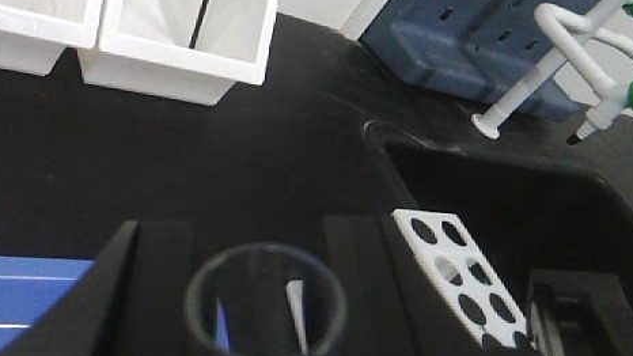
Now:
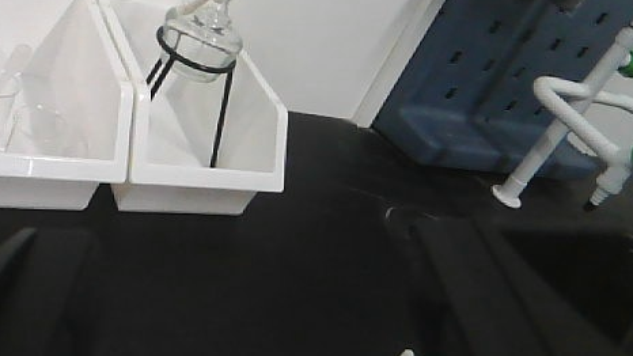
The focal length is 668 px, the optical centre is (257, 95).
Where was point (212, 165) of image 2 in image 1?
[191, 47]
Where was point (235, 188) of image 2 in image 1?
[213, 73]
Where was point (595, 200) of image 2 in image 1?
[581, 134]
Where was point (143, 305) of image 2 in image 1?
[101, 180]
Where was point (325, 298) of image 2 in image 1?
[293, 198]
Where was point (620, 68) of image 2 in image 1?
[626, 5]
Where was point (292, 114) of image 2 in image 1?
[280, 15]
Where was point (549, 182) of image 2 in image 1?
[528, 119]
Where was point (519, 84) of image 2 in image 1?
[516, 15]
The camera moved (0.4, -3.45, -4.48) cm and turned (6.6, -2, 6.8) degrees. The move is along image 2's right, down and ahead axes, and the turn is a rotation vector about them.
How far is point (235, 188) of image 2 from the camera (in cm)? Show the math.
In image 1: (213, 73)
Lens distortion: small
Corrected for the turn = (213, 73) rotated by (-6.6, 2, -6.8) degrees = (239, 154)
Shift in y = 154 - 188 = -34 px
Pixels from centre = 154 - 95 = 59 px
Depth = (focal length * move down - pixels from centre * move ahead) / shift = (668 * (-3.45) - 59 * (-4.48)) / (-34) = (-2304.6 - (-264.32)) / (-34) = -2040.28 / (-34) = 60.0 cm
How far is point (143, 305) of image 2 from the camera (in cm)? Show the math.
In image 1: (101, 180)
Lens distortion: small
Corrected for the turn = (101, 180) rotated by (-6.6, 2, -6.8) degrees = (138, 276)
Shift in y = 276 - 305 = -29 px
Pixels from centre = 276 - 95 = 181 px
Depth = (focal length * move down - pixels from centre * move ahead) / shift = (668 * (-3.45) - 181 * (-4.48)) / (-29) = (-2304.6 - (-810.88)) / (-29) = -1493.72 / (-29) = 51.5 cm
